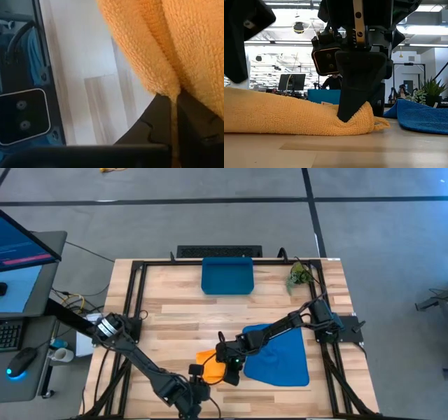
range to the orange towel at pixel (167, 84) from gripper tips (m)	0.017
